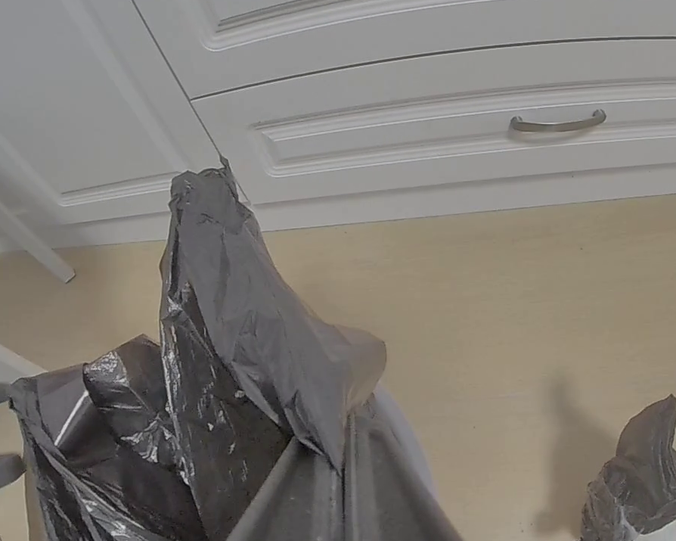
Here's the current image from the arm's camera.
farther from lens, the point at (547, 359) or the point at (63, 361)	the point at (63, 361)
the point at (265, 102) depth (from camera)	39.1 centimeters
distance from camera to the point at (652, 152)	39.2 centimeters
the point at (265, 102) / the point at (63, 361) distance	54.7 centimeters
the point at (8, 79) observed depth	36.1 centimeters
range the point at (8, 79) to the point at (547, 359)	73.4 centimeters
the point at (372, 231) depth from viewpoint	56.7 centimeters
